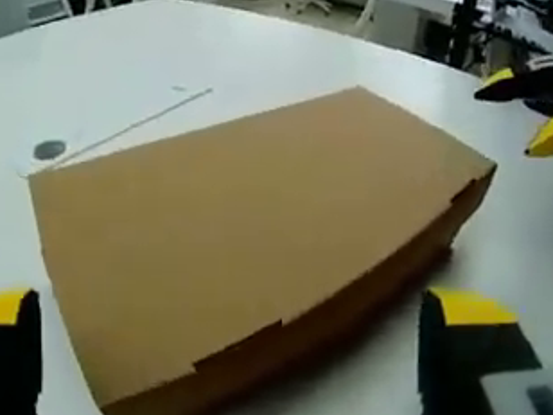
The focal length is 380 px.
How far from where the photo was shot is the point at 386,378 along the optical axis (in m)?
0.234

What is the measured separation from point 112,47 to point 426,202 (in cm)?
65.1

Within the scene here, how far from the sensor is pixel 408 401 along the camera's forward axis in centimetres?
22.1

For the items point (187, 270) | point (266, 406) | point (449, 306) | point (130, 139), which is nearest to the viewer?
point (449, 306)

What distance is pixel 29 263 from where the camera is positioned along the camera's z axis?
257 mm

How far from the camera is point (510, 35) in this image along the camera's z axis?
0.648 metres

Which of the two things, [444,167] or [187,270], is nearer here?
[187,270]

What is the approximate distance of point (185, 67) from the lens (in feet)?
1.903

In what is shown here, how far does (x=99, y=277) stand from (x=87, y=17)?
3.015 feet

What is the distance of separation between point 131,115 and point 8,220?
0.218 m

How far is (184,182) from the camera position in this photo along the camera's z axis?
0.216 m

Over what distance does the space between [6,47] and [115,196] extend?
28.37 inches

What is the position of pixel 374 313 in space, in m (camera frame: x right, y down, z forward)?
(0.075, 0.082, 0.274)

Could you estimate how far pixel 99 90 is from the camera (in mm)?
489

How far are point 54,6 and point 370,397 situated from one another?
9.086ft

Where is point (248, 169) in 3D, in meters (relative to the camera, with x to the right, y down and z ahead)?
(-0.017, -0.023, 0.232)

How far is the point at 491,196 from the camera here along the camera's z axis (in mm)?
397

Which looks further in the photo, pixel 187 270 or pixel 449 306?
pixel 187 270

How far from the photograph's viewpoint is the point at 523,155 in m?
0.482

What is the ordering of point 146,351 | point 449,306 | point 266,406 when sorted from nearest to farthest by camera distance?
point 449,306 < point 146,351 < point 266,406

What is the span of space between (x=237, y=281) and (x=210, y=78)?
1.502ft

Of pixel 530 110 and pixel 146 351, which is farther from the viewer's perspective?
pixel 530 110

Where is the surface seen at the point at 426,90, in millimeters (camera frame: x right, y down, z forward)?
(275, -195, 615)
